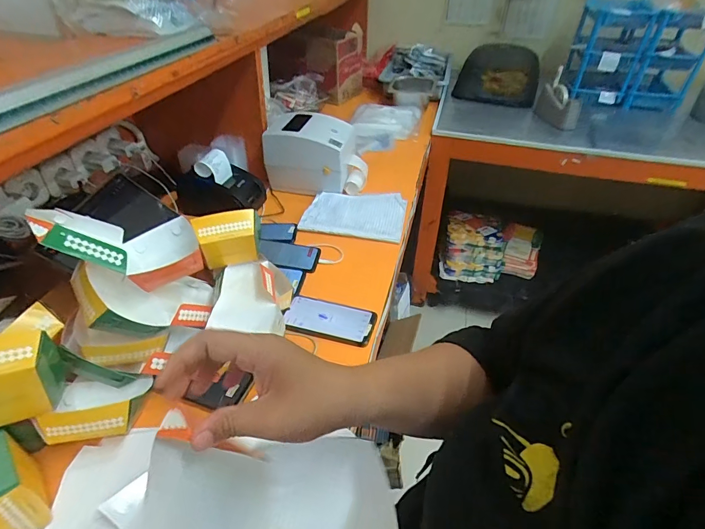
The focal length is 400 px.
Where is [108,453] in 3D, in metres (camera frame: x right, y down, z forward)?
(-0.324, 0.250, 0.529)

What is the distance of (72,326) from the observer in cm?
55.9

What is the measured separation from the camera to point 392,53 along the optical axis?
191.7 centimetres

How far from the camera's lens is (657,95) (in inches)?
63.35

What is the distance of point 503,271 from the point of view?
1801mm

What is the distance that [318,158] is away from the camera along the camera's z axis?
102.9cm

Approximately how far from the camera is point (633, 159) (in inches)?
49.27

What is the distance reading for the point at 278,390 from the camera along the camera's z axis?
0.267m

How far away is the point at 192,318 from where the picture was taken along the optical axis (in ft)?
2.099

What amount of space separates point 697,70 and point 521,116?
24.39 inches

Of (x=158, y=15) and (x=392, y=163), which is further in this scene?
(x=392, y=163)

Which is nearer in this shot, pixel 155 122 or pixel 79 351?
pixel 79 351

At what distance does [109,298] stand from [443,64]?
1.900 metres

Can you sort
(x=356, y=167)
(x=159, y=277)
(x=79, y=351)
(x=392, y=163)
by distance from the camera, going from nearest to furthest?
(x=79, y=351), (x=159, y=277), (x=356, y=167), (x=392, y=163)

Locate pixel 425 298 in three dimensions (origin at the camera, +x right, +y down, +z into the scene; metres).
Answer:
(0.338, 0.155, 1.843)

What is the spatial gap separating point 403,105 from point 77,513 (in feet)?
4.895

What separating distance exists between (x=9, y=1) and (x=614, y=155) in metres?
1.538

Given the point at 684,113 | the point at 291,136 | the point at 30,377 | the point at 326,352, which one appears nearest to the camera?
the point at 30,377

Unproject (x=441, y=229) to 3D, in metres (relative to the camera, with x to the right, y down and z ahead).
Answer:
(0.411, -0.161, 1.840)

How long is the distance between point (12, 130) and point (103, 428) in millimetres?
362

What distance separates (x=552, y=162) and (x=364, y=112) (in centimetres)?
68.0

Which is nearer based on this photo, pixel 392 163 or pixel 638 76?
pixel 392 163

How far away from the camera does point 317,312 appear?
74.2 cm
